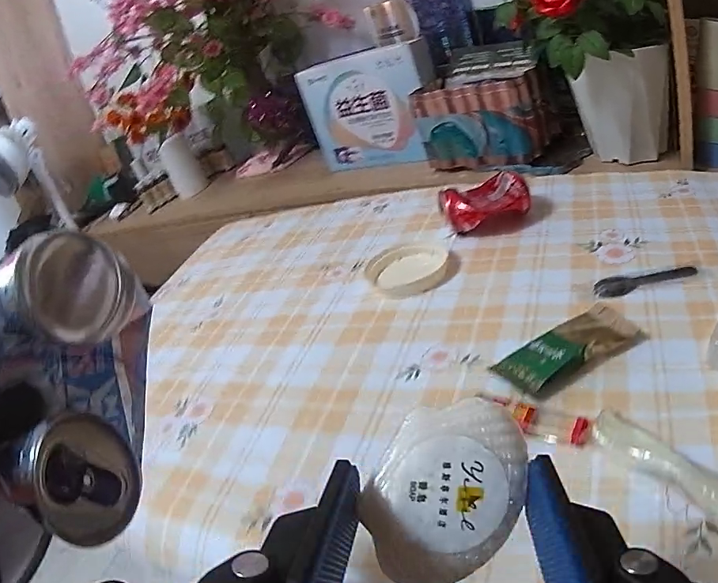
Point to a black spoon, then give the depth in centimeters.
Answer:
(644, 280), 38.3 centimeters

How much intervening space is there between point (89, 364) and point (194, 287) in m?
0.54

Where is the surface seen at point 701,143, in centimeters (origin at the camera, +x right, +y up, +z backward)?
(48.8, 23.9, -56.6)

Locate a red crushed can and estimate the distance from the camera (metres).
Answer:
(486, 203), 0.527 metres

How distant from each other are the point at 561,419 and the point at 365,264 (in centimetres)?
32.6

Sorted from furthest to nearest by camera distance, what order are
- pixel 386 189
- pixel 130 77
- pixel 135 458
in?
pixel 130 77, pixel 386 189, pixel 135 458

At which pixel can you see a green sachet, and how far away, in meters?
(561, 353), 0.327 meters

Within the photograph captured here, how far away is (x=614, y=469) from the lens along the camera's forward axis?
0.25 meters

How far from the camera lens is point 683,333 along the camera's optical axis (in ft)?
1.05

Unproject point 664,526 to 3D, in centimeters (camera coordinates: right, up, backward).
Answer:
(16.8, -13.0, -21.0)

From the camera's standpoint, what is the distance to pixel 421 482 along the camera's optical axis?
11.0 centimetres

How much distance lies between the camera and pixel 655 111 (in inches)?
23.37

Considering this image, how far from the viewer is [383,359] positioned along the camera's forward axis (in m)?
0.42

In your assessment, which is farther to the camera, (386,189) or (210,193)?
(210,193)

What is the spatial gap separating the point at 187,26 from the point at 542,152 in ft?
3.14

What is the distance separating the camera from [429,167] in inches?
34.70

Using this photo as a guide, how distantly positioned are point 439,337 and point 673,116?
0.56 m

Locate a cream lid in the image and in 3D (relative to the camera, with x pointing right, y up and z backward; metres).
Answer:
(407,270), at (0.053, 0.023, -0.530)

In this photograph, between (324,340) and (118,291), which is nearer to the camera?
(118,291)

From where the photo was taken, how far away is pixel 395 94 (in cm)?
86.3

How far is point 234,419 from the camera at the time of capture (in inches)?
16.60

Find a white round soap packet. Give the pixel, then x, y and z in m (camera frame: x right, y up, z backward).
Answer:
(443, 511), at (0.019, -0.052, -0.106)
